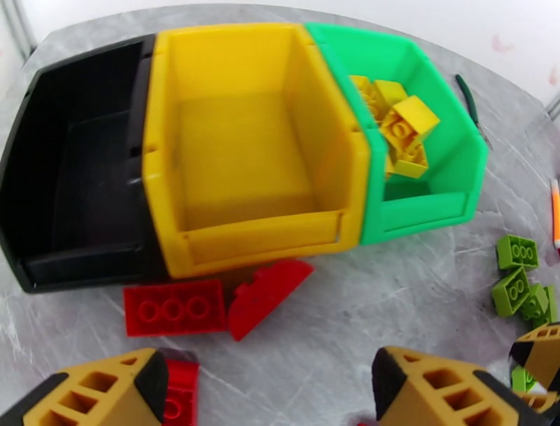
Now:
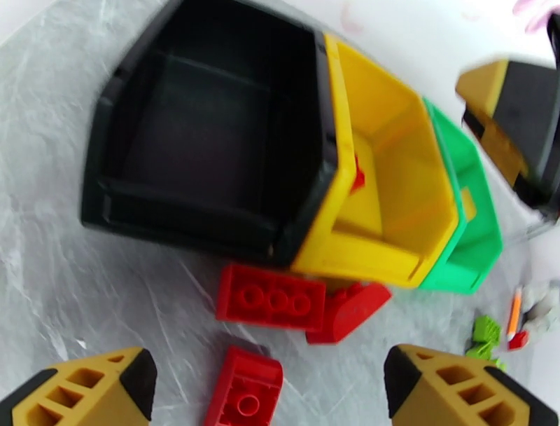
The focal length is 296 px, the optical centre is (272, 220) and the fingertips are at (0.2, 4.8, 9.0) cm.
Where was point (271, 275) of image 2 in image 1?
[161, 288]
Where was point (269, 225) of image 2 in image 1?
[126, 247]
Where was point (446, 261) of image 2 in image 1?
[382, 203]
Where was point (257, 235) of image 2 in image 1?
[123, 260]
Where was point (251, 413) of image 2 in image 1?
[174, 416]
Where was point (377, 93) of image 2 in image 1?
[248, 50]
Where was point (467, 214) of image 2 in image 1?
[419, 128]
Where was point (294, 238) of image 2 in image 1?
[148, 252]
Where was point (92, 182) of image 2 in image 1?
[15, 265]
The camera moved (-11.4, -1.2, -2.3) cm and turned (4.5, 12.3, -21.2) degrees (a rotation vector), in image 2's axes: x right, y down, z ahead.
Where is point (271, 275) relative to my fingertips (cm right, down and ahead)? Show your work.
Match in image 1: (161, 288)
Lens distortion: small
Without the rotation = (161, 288) rotated by (-4.5, -12.3, 21.2) degrees = (54, 258)
Shift in x = 54 − 271 = -217 px
Pixels from centre = 54 − 272 = -218 px
Depth = (focal length × move right − pixels from centre × move ahead) / shift = (296 × (-11.4) − (-218) × (-2.3)) / (-217) = (-3374.4 − 501.4) / (-217) = -3875.8 / (-217) = 17.9 cm
Right of the camera = (x − centre x) × depth / focal length = (271 − 272) × 17.9 / 296 = -0.1 cm
Down from the camera = (y − centre y) × depth / focal length = (275 − 220) × 17.9 / 296 = 3.3 cm
From the fingertips = (right, down, depth) − fingertips = (-0.1, 3.3, 17.9) − (0.2, 4.8, 9.0) = (-0.3, -1.5, 8.9) cm
Would the fingertips close on that exact spot? no
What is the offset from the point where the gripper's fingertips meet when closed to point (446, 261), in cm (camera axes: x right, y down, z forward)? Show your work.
Match in image 1: (382, 203)
Lens distortion: too large to triangulate
Depth ≈ 20.5 cm
Right of the camera ≈ 14.1 cm
Down from the camera ≈ 3.4 cm
From the fingertips = (right, down, depth) − fingertips = (14.1, 3.4, 20.5) − (0.2, 4.8, 9.0) = (13.9, -1.4, 11.5) cm
Would the fingertips close on that exact spot? no
